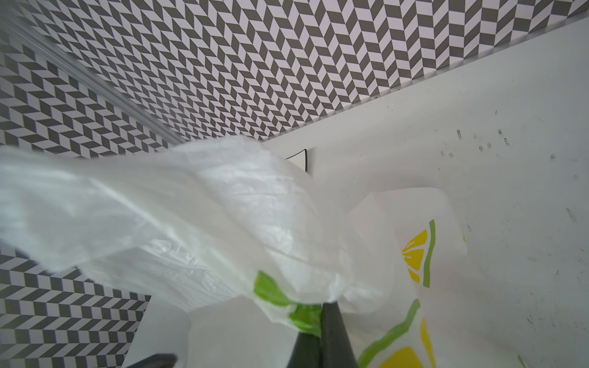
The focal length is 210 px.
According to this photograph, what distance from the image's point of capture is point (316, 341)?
67 millimetres

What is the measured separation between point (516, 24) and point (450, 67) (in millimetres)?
99

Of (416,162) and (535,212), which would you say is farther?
(416,162)

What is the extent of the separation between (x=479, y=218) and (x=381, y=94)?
32.8 cm

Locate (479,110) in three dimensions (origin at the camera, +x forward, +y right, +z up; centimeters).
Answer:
(34.6, 28.5, 12.5)

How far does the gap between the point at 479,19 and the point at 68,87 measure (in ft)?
3.137

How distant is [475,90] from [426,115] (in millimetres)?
86

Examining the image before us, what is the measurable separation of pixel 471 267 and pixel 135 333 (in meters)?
0.853

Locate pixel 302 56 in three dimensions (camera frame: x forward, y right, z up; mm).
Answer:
(449, -14, 273)

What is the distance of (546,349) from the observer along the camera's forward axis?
0.198 metres

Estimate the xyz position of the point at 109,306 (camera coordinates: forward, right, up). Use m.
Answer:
(0.569, -0.554, -0.302)

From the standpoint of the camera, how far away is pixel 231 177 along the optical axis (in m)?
0.069

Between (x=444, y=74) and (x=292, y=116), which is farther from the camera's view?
(x=292, y=116)

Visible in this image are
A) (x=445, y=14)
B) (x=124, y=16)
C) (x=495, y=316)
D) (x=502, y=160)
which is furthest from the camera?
(x=124, y=16)

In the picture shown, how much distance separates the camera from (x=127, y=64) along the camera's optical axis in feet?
1.757

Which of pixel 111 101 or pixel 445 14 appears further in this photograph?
pixel 111 101

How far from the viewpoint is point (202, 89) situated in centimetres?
56.4

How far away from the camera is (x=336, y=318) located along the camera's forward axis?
0.070 m

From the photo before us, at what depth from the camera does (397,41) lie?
1.300 ft

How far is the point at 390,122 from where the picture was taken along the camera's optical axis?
0.430m

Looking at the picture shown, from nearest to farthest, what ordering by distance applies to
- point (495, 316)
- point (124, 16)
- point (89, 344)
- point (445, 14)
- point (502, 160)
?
1. point (495, 316)
2. point (502, 160)
3. point (445, 14)
4. point (124, 16)
5. point (89, 344)

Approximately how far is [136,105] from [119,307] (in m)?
0.568

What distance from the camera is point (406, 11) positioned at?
358 mm
